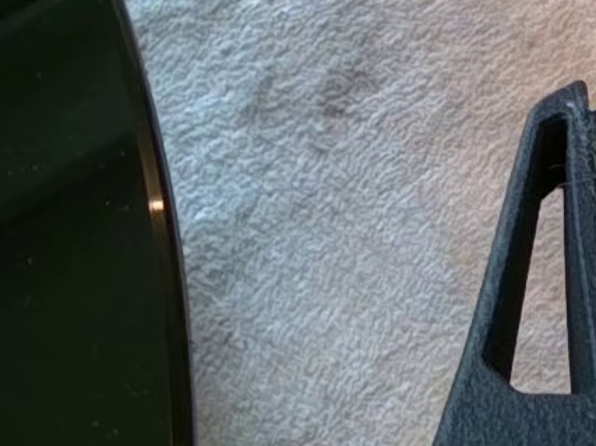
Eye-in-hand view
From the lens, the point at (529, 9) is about 706 millimeters away.
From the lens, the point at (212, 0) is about 760 millimeters away.
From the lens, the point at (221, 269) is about 733 millimeters away.
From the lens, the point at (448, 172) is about 705 millimeters away.
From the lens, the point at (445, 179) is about 705 millimeters away.
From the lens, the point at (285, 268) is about 722 millimeters away.
